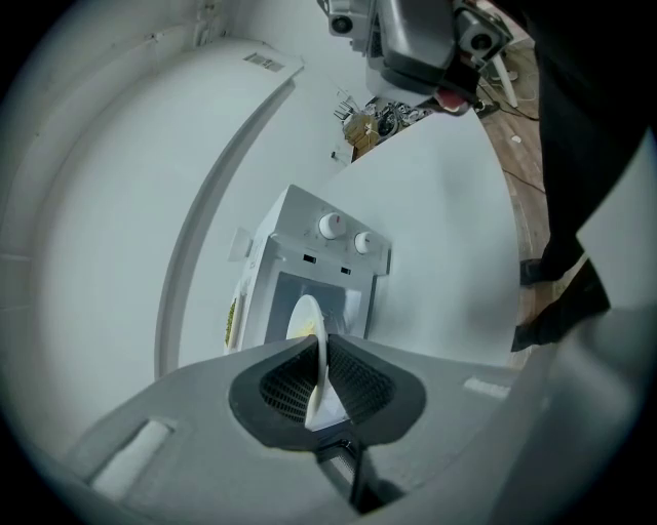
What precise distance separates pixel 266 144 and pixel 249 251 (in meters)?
1.58

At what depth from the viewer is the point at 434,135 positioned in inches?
11.85

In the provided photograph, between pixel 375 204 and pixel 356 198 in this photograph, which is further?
pixel 356 198

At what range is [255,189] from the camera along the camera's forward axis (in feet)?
4.18

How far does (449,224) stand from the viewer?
0.25 metres

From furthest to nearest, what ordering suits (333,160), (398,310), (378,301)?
(333,160), (378,301), (398,310)

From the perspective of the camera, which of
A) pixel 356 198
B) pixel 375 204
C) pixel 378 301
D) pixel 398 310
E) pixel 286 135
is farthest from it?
pixel 286 135

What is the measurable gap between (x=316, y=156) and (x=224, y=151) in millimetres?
1055

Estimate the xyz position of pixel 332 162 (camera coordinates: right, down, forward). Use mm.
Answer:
(80, -1275, 1802)

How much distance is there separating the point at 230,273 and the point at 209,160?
947mm

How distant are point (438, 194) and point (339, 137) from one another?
235.1 centimetres

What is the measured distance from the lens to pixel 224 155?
1053 mm

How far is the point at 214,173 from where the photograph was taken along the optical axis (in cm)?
102.8

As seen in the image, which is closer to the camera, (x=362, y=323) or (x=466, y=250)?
(x=466, y=250)

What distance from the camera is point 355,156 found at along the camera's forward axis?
2.07 metres

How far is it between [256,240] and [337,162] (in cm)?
200.2

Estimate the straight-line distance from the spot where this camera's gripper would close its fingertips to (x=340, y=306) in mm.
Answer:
248

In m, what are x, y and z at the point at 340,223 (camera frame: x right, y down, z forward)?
(0.022, -0.058, 0.231)

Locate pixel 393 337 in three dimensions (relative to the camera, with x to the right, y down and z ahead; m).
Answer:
(0.134, 0.152, 0.274)

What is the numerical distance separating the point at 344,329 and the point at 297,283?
155 mm

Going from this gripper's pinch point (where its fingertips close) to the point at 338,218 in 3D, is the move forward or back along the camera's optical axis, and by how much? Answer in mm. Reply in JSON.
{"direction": "forward", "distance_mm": 120}

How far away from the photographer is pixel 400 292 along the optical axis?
0.29 metres

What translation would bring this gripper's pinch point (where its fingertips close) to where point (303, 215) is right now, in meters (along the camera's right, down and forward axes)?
(-0.040, -0.119, 0.107)

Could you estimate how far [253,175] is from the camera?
4.140 feet

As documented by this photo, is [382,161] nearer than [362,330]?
No

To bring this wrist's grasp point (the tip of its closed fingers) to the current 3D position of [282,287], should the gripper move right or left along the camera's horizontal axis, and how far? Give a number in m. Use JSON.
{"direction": "left", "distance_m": 0.076}

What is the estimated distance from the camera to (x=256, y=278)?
202mm
